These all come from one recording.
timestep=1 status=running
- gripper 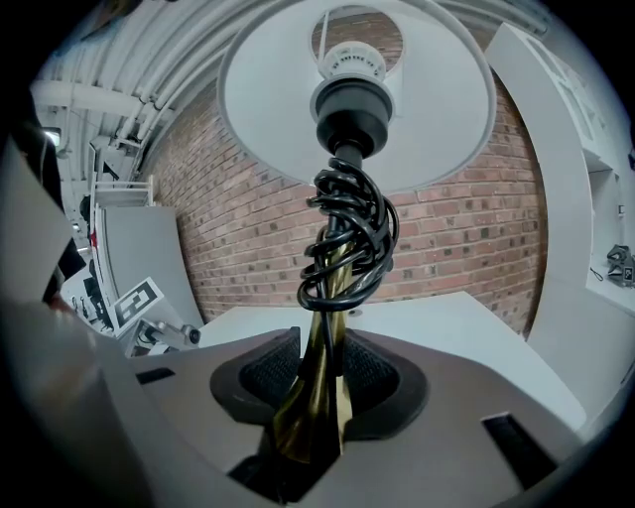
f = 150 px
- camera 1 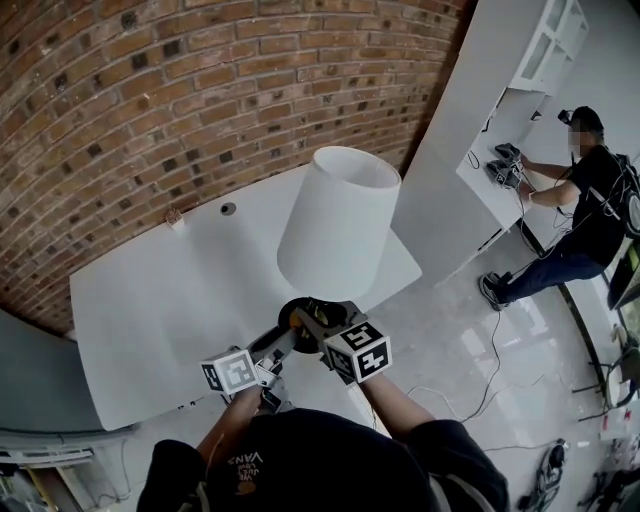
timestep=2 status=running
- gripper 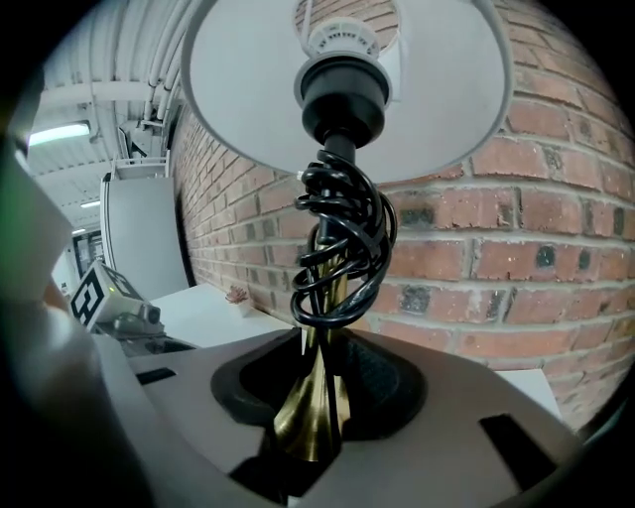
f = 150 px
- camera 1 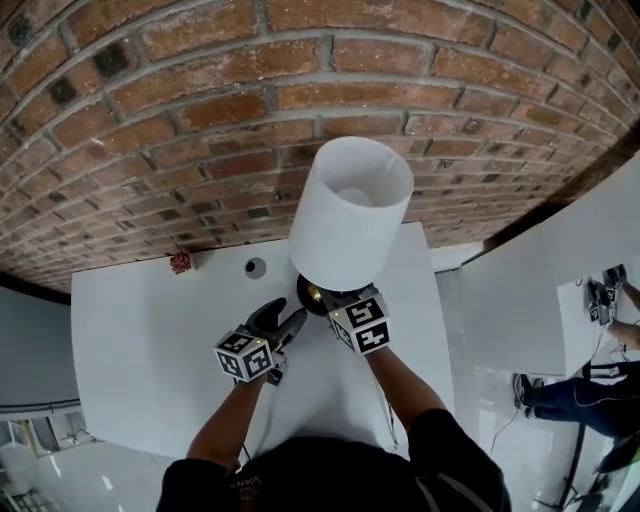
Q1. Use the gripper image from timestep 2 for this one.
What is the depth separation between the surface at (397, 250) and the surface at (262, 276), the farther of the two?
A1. 0.187 m

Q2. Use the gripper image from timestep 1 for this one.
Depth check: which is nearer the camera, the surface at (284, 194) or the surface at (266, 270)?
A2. The surface at (284, 194)

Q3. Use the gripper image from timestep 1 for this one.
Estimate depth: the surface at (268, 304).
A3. 0.765 m

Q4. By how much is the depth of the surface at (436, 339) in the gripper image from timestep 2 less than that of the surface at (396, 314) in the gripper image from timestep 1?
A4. 0.332 m

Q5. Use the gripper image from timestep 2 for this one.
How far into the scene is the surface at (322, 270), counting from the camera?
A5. 0.087 m

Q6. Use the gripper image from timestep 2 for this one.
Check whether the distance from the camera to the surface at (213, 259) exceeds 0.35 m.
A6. Yes

